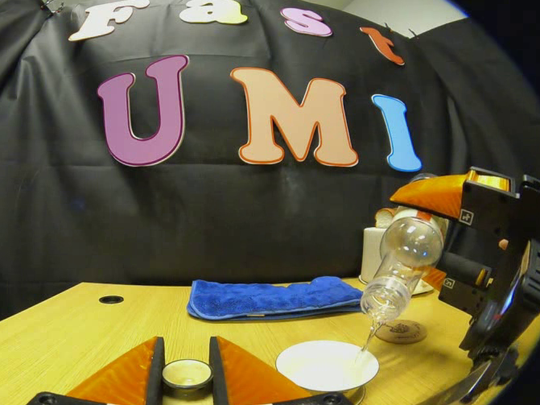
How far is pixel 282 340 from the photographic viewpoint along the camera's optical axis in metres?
0.319

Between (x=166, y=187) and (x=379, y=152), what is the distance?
2.042 ft

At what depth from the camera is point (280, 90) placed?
67.0 centimetres

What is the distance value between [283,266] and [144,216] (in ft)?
1.276

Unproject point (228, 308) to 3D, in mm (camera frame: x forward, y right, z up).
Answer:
(391, -59, -199)

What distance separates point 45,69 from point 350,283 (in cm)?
110.5

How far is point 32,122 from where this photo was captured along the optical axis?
409mm

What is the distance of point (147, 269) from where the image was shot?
0.580 metres

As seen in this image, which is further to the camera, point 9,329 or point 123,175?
point 123,175

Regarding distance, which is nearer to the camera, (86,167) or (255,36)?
(86,167)

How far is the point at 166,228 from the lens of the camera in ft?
1.959

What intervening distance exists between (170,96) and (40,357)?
0.612 meters

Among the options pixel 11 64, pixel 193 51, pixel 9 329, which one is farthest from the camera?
pixel 193 51

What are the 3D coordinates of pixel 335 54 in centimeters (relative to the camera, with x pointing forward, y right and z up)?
(74.7, 27.7, 57.5)

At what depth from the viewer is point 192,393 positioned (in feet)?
0.280

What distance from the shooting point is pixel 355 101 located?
0.729 metres

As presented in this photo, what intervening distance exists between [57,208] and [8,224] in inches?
5.62

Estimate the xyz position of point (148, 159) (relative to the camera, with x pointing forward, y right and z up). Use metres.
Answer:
(0.558, -0.282, 0.125)

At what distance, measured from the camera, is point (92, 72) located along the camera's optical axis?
1.798 feet

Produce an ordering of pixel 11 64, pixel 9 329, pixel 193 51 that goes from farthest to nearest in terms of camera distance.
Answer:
pixel 193 51 > pixel 11 64 > pixel 9 329

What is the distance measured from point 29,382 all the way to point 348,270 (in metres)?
0.740

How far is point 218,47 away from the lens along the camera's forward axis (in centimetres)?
66.1

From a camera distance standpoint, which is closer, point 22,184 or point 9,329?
point 9,329
